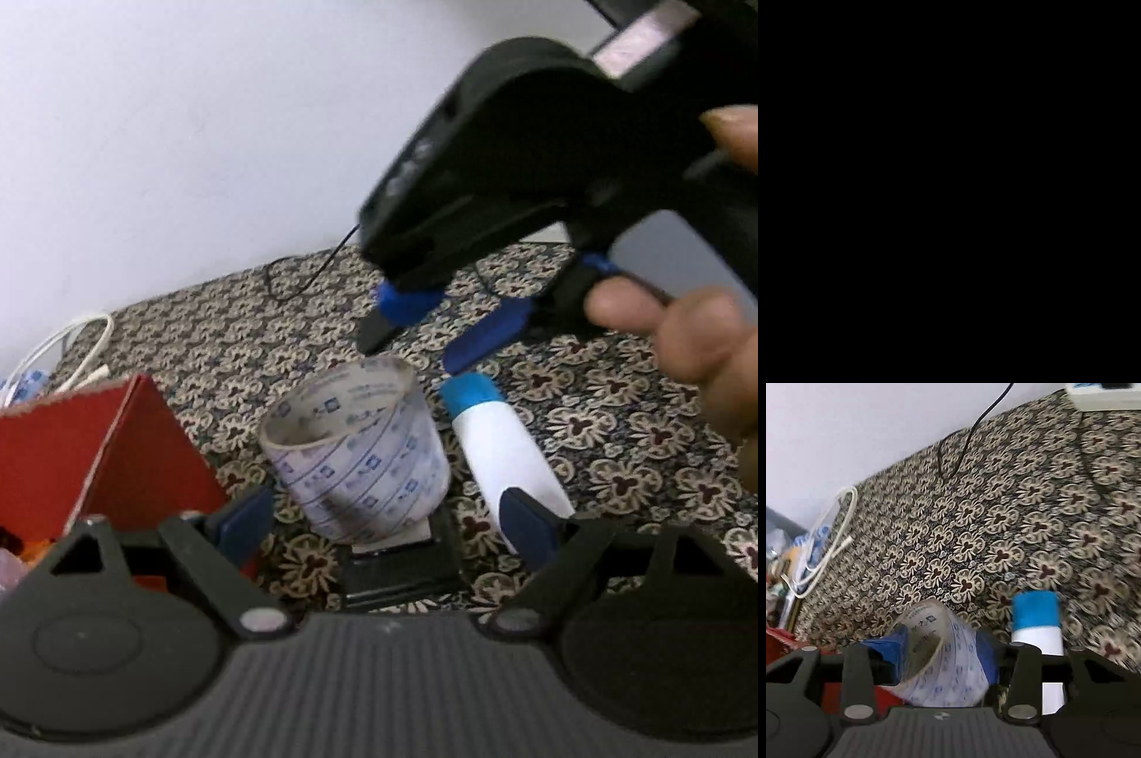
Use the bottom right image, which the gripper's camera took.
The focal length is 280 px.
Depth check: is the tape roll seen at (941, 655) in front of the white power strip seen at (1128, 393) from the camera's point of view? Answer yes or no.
yes
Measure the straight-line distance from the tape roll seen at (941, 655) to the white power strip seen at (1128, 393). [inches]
~12.9 inches
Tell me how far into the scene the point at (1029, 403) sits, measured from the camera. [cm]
Looks like 36.2 centimeters.
